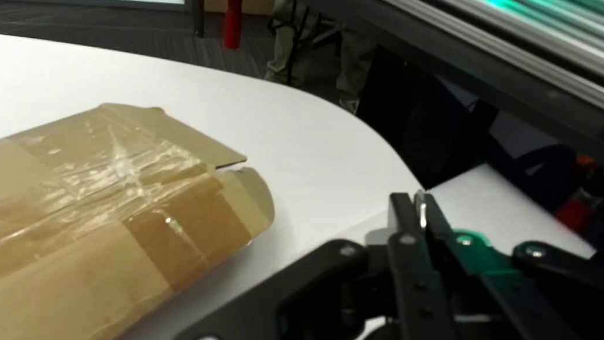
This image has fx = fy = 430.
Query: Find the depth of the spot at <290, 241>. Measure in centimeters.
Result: 29.7 cm
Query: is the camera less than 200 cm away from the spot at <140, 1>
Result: nope
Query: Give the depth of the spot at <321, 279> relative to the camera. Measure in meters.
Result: 0.107 m
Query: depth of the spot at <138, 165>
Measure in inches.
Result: 9.2 in
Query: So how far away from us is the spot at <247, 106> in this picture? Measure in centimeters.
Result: 41.3 cm
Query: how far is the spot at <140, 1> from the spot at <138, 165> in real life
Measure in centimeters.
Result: 253.0 cm
